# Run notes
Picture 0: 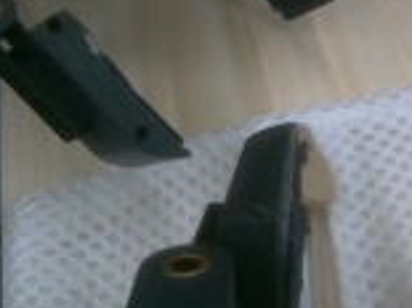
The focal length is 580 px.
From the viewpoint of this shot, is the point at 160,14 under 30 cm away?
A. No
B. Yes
B. Yes
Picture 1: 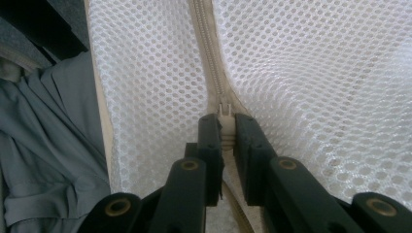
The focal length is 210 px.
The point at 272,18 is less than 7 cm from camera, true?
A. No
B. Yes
A. No
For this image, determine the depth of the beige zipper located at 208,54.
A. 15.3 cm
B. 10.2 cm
B. 10.2 cm
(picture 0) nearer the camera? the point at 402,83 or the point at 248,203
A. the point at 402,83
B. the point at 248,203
B. the point at 248,203
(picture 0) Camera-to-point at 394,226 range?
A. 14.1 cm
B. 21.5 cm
A. 14.1 cm
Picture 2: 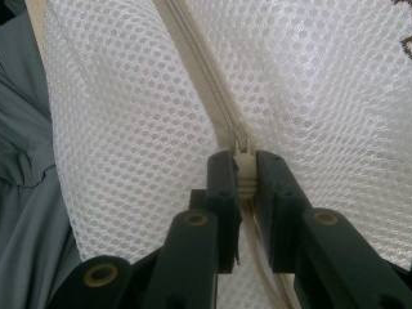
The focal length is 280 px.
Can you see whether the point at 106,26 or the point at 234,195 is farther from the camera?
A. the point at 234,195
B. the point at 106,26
B. the point at 106,26
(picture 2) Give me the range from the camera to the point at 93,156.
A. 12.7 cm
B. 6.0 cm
A. 12.7 cm
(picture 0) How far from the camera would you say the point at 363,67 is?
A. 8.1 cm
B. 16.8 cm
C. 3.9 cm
B. 16.8 cm
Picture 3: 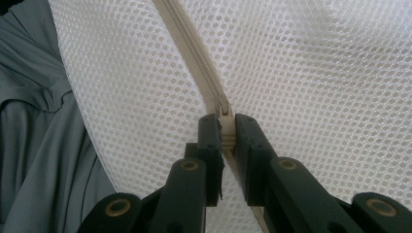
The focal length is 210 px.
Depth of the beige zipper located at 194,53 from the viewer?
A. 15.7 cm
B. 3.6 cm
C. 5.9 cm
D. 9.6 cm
D. 9.6 cm
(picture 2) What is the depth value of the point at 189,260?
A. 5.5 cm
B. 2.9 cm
A. 5.5 cm
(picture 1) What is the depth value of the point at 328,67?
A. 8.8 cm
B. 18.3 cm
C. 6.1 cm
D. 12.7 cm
D. 12.7 cm
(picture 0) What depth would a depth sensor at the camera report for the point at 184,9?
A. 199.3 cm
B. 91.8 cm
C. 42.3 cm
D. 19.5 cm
D. 19.5 cm
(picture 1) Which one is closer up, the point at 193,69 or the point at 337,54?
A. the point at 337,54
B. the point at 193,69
B. the point at 193,69
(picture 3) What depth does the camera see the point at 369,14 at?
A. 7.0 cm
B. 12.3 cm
B. 12.3 cm
